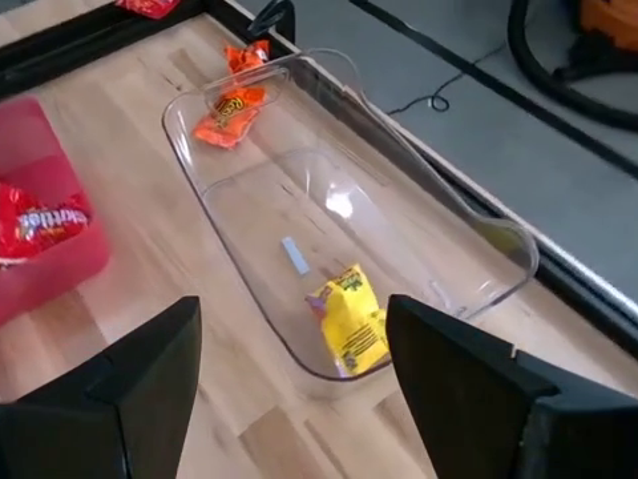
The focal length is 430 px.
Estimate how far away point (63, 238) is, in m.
0.383
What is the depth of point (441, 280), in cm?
37.0
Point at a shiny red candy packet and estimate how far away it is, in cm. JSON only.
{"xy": [33, 225], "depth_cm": 37.8}
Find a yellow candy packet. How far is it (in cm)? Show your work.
Pixel: (344, 304)
Opposite edges: (331, 279), (374, 365)
Span in pixels = √((374 − 331)² + (365 − 279)²) = 96 px
Actual span ≈ 7.1 cm
Distance = focal length × actual span / span in pixels = 430 × 7.1 / 96 = 31.8 cm
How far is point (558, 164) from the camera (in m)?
1.542
